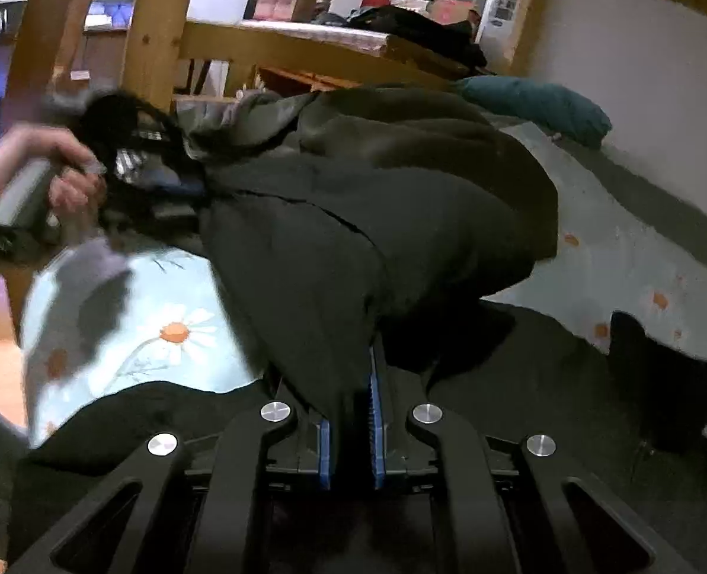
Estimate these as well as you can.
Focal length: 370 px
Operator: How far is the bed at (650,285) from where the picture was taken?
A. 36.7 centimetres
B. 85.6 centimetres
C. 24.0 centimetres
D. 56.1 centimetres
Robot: A
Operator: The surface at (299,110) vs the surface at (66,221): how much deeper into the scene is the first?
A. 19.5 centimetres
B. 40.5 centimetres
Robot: B
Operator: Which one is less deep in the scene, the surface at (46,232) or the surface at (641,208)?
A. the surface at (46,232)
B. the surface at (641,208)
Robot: A
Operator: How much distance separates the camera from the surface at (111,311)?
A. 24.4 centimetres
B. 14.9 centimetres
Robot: A
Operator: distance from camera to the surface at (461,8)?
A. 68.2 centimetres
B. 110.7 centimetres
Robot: B
